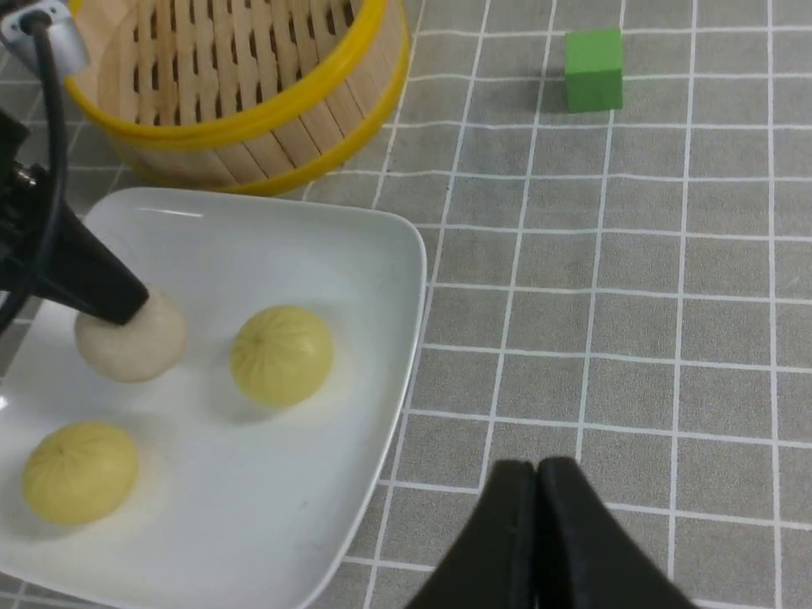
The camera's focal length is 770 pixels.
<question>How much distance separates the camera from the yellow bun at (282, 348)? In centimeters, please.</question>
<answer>around 40.5 cm</answer>
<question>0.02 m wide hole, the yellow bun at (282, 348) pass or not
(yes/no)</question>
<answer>no</answer>
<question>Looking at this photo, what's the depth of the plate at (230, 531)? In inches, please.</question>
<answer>around 15.9 in</answer>
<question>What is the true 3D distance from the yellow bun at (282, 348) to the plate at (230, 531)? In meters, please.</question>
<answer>around 0.100 m</answer>
